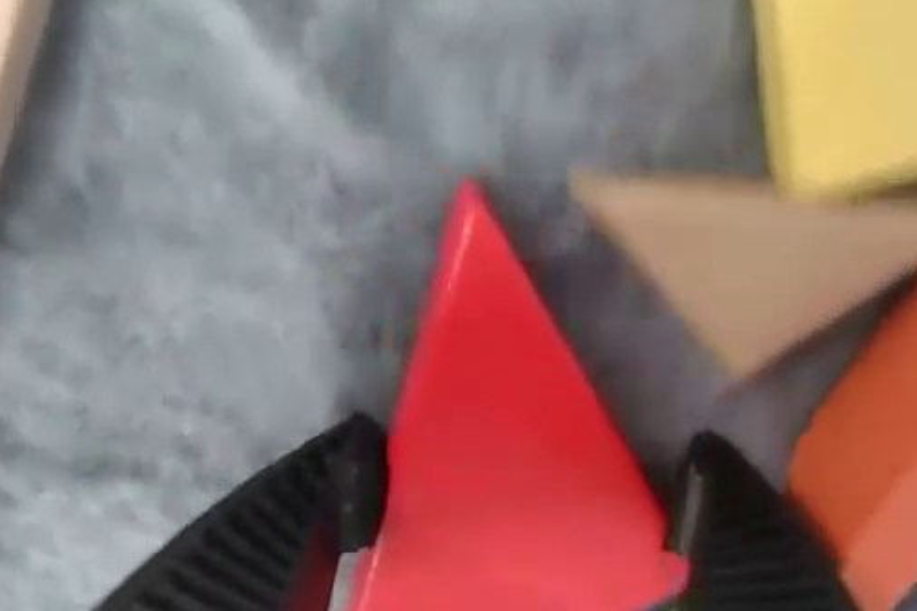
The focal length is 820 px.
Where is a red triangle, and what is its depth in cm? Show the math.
Location: (504, 557)
Edge pixels: (389, 470), (665, 539)
Size in pixels = √((665 - 389)² + (539 - 470)²) = 284 px
True size ≈ 4.1 cm
Distance = focal length × true size / size in pixels = 820 × 4.1 / 284 = 11.8 cm
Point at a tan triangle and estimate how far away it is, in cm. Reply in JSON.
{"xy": [748, 256], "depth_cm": 9.9}
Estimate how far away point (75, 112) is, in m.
0.100
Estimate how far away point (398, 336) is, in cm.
11.1
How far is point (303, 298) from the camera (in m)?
0.110
